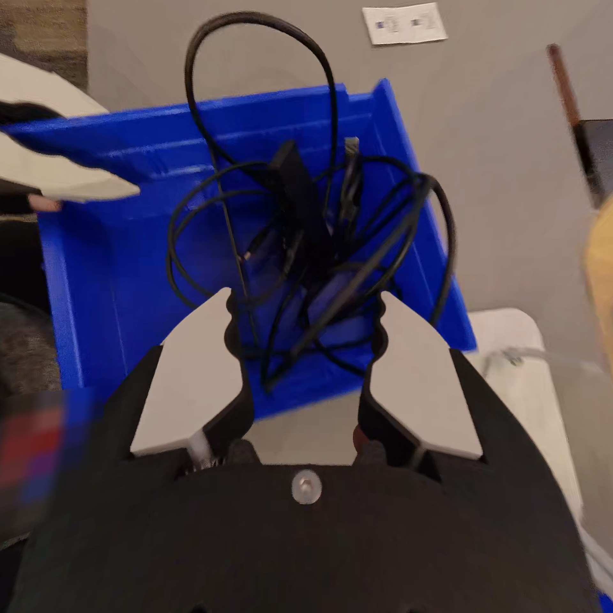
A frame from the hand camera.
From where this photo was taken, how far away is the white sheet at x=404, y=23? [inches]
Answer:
about 13.2 inches
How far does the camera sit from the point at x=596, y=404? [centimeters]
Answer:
about 28.5 centimeters
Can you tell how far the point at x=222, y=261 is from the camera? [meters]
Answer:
about 0.264 meters
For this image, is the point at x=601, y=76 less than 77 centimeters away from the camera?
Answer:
yes
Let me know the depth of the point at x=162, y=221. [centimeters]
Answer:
about 26.2 centimeters
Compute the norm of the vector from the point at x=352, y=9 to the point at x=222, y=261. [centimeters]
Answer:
about 37.2 centimeters
